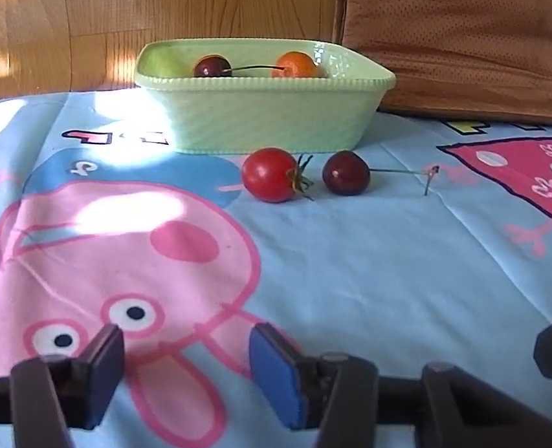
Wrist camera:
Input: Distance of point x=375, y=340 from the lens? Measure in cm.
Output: 17.9
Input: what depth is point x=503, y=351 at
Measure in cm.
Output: 17.7
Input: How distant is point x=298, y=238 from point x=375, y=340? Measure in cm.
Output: 7.1
